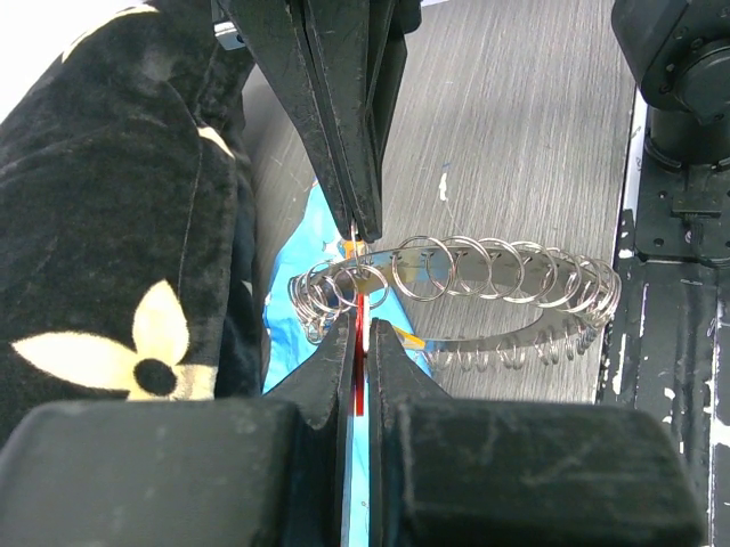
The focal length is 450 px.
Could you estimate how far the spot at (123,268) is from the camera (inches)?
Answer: Approx. 13.1 inches.
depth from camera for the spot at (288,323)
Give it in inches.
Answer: Approx. 15.5 inches.
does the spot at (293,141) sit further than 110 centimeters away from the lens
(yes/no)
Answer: No.
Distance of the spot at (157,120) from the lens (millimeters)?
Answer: Approx. 399 millimeters.
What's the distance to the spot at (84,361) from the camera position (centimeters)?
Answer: Approx. 29.3 centimeters.
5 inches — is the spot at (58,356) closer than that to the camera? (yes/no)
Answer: No.
